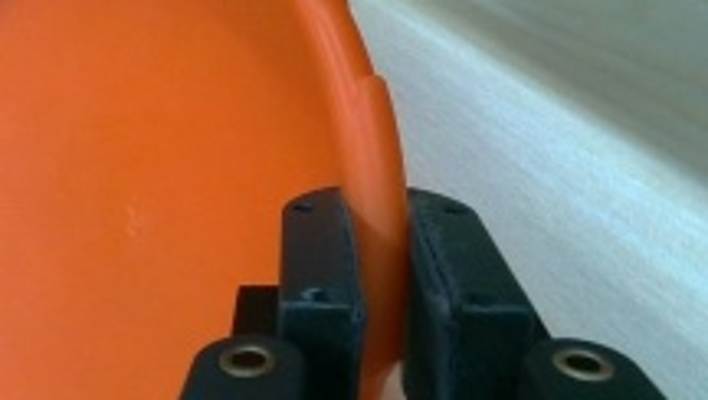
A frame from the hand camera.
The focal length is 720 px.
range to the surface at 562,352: 2.8 inches
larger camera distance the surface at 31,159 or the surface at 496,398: the surface at 31,159
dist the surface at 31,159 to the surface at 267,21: 3.3 inches
